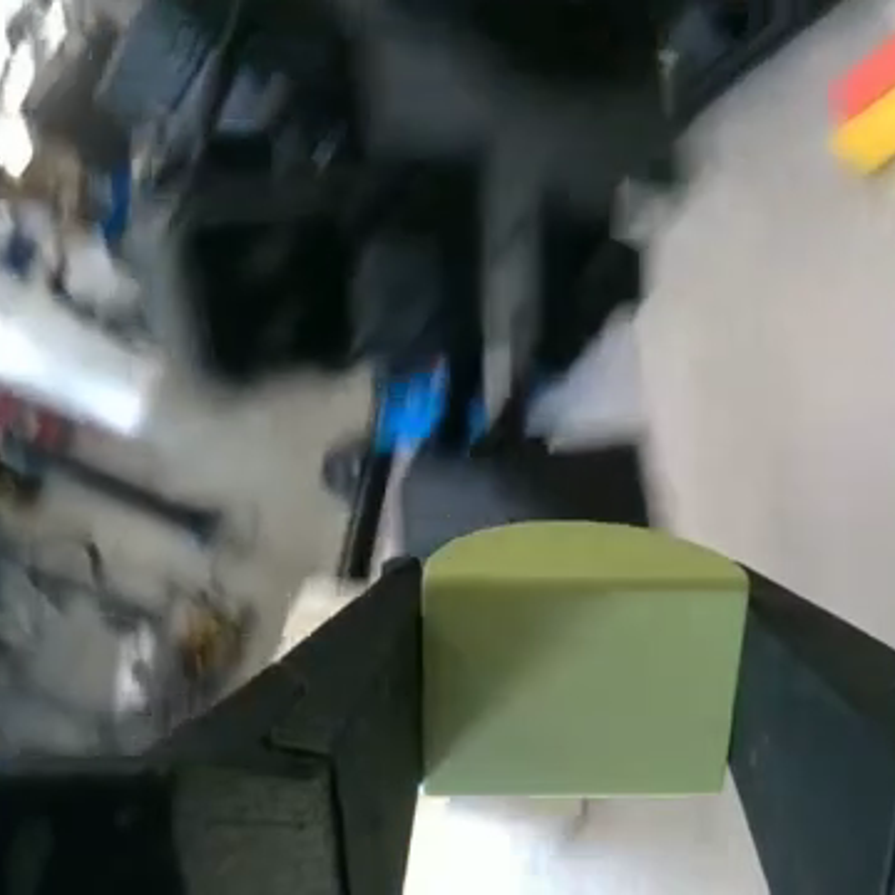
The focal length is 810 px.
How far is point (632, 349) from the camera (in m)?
0.51
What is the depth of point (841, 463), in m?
0.36
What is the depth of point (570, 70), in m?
0.16
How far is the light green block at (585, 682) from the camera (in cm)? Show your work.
Real size ≈ 3.5 cm
Endpoints: (585, 523), (585, 794)
Size in pixels = 794 - 523 = 271 px
Depth = focal length × real size / size in pixels = 810 × 3.5 / 271 = 10.5 cm
